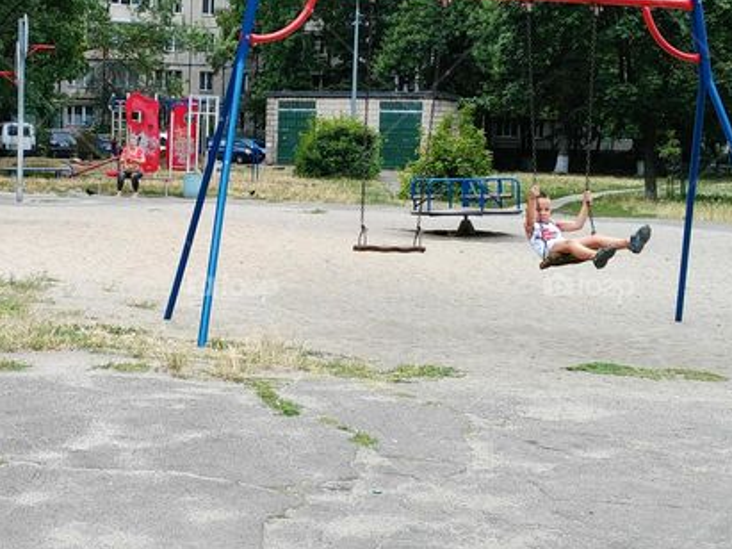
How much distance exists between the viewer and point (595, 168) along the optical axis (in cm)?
6772

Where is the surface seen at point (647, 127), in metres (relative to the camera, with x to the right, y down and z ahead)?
(7.40, -3.92, 35.29)

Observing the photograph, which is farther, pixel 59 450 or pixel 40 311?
pixel 40 311

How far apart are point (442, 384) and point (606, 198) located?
27273 millimetres

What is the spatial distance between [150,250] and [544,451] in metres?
11.3

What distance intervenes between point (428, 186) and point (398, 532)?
17.1 m

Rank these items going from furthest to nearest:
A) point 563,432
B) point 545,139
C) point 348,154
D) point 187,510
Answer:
point 545,139 → point 348,154 → point 563,432 → point 187,510

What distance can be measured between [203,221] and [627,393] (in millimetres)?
14465

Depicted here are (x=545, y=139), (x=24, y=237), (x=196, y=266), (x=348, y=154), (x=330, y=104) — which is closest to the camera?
(x=196, y=266)

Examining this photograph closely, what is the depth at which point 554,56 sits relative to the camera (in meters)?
33.8

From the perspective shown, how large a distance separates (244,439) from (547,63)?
28.2 m

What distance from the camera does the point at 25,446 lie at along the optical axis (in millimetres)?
6616

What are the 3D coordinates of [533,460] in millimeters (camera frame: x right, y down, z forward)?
(879, 991, 7060)

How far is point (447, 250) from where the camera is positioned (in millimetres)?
20225

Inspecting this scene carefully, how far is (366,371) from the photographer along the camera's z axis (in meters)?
9.41

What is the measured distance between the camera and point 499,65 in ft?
124

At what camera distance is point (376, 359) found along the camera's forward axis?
10.1 meters

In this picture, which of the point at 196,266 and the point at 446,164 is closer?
the point at 196,266

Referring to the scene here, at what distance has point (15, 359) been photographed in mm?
8983

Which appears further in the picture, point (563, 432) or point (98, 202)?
point (98, 202)

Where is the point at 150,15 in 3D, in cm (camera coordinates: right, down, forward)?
(-1124, -1358, 6609)

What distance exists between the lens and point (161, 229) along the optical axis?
21546 millimetres

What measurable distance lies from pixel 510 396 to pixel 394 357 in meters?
1.61
